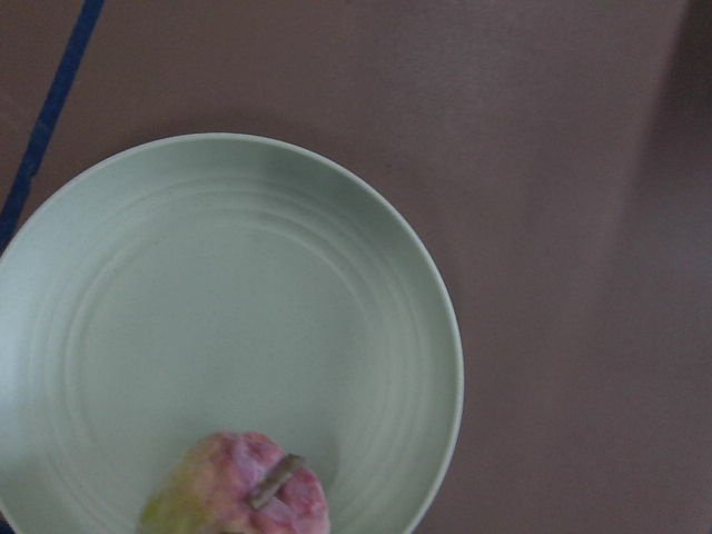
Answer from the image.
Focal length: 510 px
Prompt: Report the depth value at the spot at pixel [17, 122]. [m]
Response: About 0.267 metres.

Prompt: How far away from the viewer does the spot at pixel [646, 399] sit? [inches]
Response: Somewhere near 10.3 inches.

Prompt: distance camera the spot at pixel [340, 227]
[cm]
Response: Somewhere near 25.5 centimetres.

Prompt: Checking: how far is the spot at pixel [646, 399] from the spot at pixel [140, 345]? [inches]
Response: Straight line: 10.2 inches.

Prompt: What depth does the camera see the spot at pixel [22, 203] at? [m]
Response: The depth is 0.266 metres.

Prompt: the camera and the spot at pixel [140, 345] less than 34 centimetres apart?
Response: Yes.

